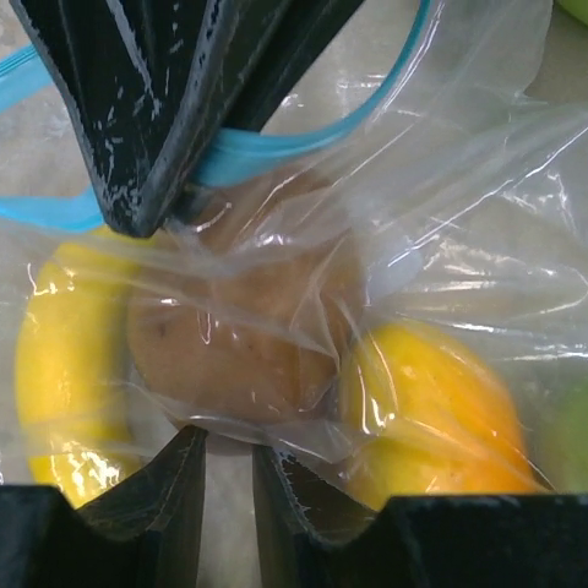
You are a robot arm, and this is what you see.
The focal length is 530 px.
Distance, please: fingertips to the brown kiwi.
2.1 cm
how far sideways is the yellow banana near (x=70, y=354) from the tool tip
4.7 cm left
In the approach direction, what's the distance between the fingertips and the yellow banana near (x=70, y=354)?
2.5 cm
